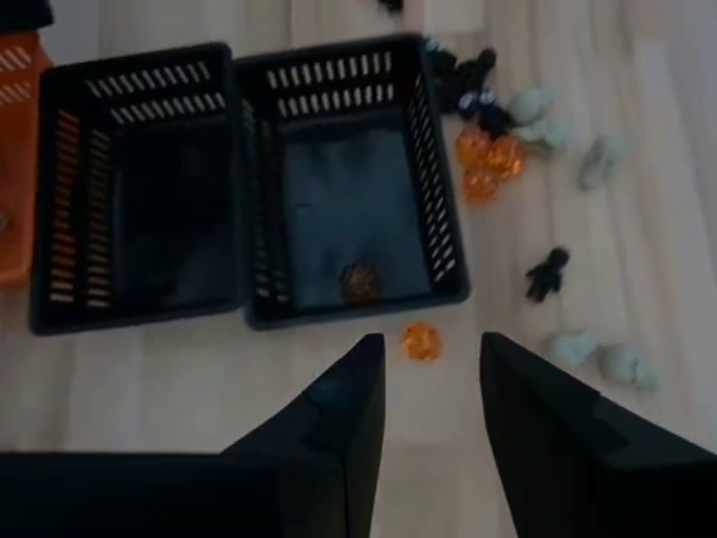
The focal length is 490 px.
Input: Which object lies further away from the lens, pixel <684, 293> or pixel <465, 51>?
Output: pixel <465, 51>
Input: Which object lies further away from the lens, pixel <478, 310> or pixel <520, 390>?
Output: pixel <478, 310>
Input: If I'm looking through this camera, how far away is pixel <184, 241>? A rough figure will do.
Output: 31 cm
Input: What distance separates pixel <59, 159> from the camera? A rough figure will do.
Output: 28 cm
Input: does pixel <362, 157> sit further than 20 cm away from the lens
Answer yes or no.
Output: yes
Input: What's the as-the-crow-flies distance from pixel <465, 51> to pixel <684, 293>? A rough figure will do.
Output: 21 cm
Input: What's the length of the vector from pixel <59, 159> to pixel <520, 390>? A rough figure will do.
Output: 29 cm
